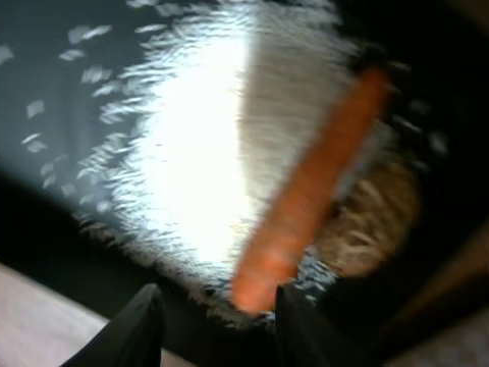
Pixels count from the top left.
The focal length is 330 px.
Question: What's the actual width across the orange carrot stick near [308, 184], in m?
Answer: about 0.023 m

Question: What's the camera's distance to the orange carrot stick near [308, 184], in m?
Answer: about 0.168 m

Question: Okay, and how long is the orange carrot stick near [308, 184], in m?
Answer: about 0.140 m

